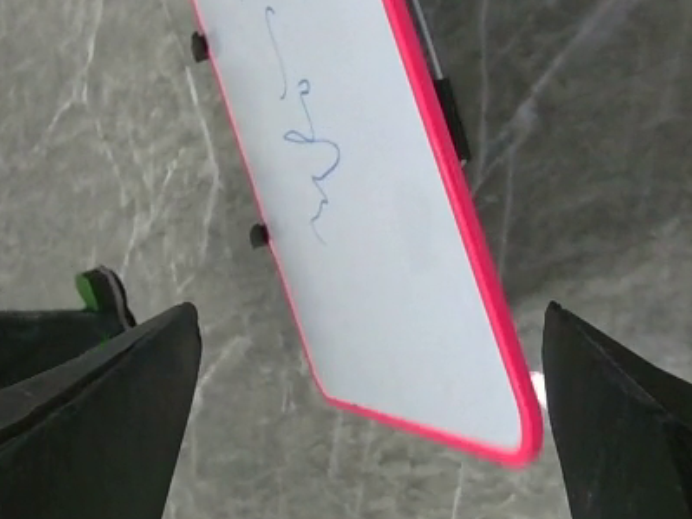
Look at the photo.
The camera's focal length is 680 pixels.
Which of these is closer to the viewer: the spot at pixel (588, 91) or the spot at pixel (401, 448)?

The spot at pixel (588, 91).

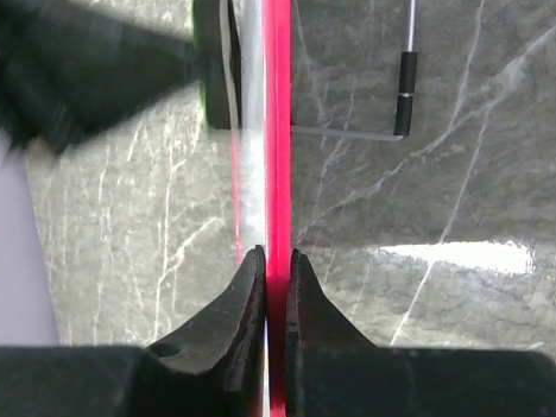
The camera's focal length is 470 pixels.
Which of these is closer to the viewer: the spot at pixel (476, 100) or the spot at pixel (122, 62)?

The spot at pixel (122, 62).

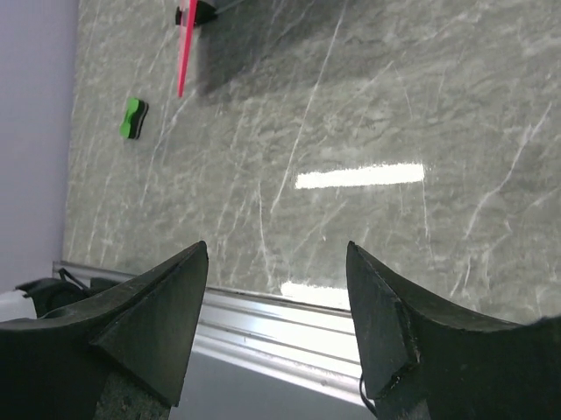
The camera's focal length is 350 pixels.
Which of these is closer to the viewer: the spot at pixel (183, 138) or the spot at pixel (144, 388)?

The spot at pixel (144, 388).

